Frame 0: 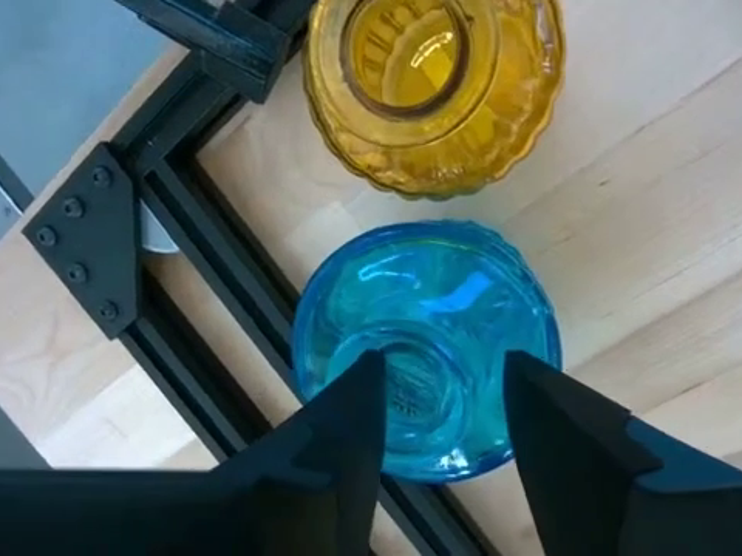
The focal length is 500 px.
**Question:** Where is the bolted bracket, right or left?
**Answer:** Left.

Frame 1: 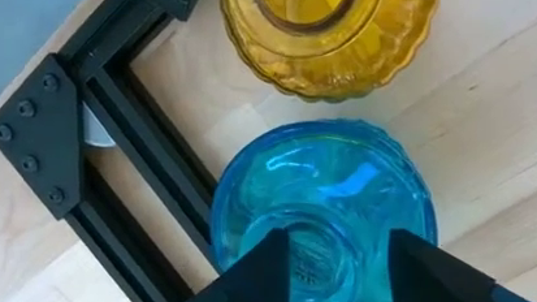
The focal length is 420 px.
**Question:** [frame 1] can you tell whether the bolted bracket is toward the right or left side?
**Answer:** Left.

